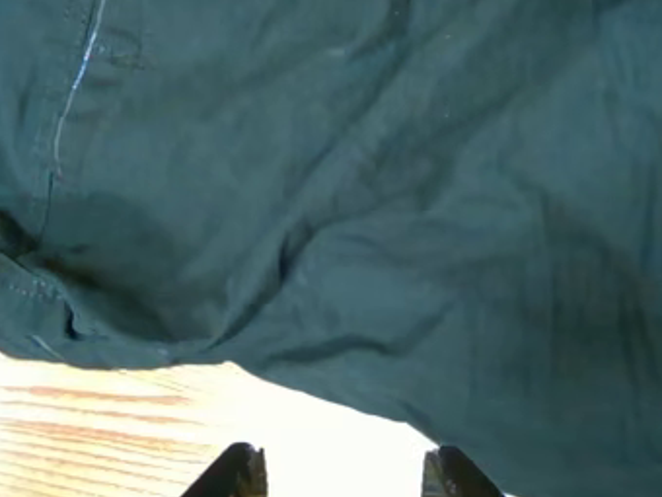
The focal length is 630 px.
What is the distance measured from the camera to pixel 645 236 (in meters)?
0.215

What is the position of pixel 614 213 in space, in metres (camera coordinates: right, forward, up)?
(0.099, 0.218, 0.012)

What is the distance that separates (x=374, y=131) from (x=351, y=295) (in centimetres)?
6.4

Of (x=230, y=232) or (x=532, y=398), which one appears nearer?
(x=532, y=398)

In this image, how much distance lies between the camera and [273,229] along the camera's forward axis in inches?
10.11

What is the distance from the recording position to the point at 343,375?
0.843 ft

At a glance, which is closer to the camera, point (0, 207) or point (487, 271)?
point (487, 271)

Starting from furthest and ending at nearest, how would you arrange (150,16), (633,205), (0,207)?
(0,207), (150,16), (633,205)

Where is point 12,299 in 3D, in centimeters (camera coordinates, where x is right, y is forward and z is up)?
(-14.2, 28.3, -2.3)

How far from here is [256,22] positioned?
10.00 inches

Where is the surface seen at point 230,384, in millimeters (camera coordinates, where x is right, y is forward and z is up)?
(-50, 318, -68)

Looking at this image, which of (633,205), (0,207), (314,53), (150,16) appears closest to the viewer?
(633,205)

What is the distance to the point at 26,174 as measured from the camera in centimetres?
30.0

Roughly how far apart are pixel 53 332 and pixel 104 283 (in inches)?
1.21

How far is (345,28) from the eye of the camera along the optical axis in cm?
23.9

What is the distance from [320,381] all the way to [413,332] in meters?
0.047

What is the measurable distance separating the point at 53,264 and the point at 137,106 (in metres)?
0.084

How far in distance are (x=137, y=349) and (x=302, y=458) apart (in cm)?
9.9

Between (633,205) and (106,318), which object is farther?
(106,318)

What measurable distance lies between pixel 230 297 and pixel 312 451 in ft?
0.304

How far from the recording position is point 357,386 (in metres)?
0.257

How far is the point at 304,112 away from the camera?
9.78 inches

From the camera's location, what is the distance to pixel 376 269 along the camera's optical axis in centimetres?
24.5
